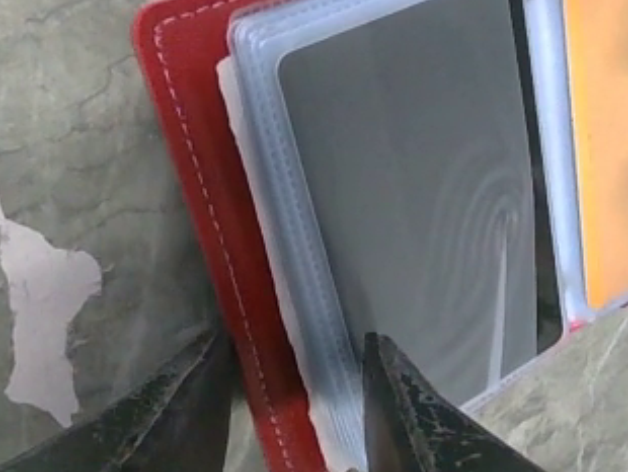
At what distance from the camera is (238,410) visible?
159mm

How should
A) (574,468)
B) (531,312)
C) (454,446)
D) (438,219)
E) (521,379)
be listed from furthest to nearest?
1. (574,468)
2. (521,379)
3. (531,312)
4. (438,219)
5. (454,446)

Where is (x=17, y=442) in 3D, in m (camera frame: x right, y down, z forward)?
(-0.052, 0.036, 0.138)

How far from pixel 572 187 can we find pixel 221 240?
0.079 m

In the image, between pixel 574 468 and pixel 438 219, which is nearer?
pixel 438 219

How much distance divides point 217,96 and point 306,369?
0.054 metres

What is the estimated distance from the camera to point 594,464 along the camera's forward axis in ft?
0.744

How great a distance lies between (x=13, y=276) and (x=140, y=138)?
0.101 ft

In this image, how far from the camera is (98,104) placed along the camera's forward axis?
0.422 feet

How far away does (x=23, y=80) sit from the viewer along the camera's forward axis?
12.2 centimetres

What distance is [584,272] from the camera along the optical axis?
0.597ft

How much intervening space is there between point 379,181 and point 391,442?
0.060m

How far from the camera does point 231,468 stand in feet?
0.532

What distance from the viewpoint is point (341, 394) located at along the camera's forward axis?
15.5cm

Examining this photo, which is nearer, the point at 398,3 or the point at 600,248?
the point at 398,3

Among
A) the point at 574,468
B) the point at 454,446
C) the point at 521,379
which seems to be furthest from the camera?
the point at 574,468

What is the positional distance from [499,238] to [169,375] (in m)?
0.080

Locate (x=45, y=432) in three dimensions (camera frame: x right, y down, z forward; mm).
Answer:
(-47, 35, 140)

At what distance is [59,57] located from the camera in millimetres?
124

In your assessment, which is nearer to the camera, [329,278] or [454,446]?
[454,446]

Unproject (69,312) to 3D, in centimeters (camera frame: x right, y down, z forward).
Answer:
(-4.2, 1.3, 13.6)

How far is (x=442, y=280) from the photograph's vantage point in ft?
0.522

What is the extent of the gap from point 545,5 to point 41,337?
0.113 metres
